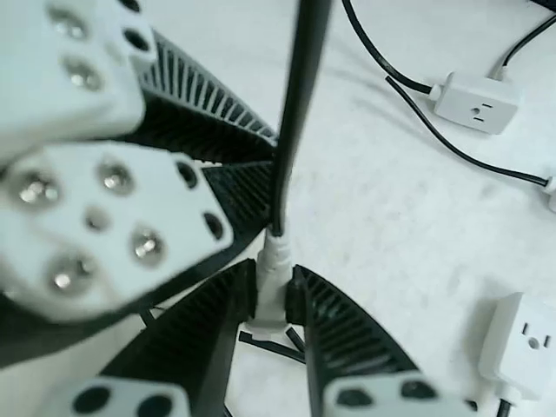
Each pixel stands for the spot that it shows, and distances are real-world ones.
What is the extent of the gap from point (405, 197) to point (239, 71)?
0.162m

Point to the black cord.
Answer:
[290, 131]

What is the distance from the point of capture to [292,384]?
0.217 m

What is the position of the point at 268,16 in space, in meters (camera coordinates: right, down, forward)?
(-0.004, -0.163, 0.344)

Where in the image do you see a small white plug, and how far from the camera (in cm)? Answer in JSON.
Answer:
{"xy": [270, 291], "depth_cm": 12.4}

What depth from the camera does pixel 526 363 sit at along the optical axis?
206 mm

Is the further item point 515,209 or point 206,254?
point 515,209

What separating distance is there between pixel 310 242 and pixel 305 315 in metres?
0.147

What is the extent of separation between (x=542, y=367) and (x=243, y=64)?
0.281 metres

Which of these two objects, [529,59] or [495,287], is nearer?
[495,287]

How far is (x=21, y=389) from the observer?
210 millimetres

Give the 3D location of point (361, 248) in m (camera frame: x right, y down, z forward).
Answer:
(0.056, 0.028, 0.249)

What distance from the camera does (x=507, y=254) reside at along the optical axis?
248 mm

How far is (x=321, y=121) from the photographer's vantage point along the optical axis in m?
0.285

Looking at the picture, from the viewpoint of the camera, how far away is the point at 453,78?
0.869ft

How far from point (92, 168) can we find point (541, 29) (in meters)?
0.379

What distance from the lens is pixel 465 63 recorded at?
0.307 metres

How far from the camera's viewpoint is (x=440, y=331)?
230mm
